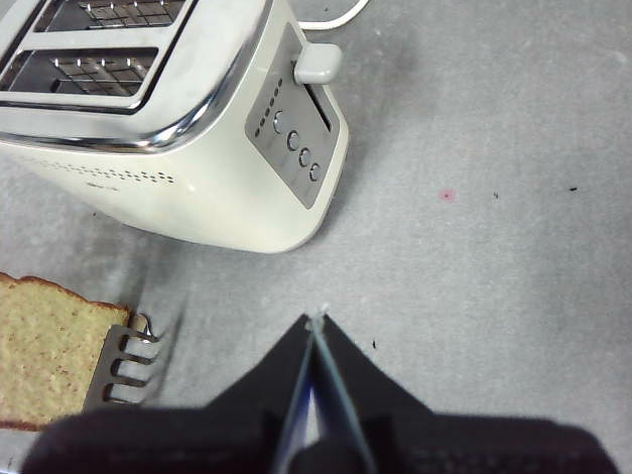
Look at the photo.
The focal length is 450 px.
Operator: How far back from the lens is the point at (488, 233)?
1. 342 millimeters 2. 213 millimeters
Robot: 1
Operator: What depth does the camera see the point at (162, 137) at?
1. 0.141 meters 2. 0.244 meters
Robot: 2
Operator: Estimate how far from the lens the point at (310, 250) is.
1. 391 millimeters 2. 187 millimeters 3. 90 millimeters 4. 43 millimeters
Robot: 1
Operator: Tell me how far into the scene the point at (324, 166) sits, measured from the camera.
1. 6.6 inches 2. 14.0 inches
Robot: 2
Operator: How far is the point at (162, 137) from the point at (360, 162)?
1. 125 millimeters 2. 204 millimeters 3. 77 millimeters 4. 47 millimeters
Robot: 2
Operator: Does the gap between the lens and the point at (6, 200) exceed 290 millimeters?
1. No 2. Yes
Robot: 2
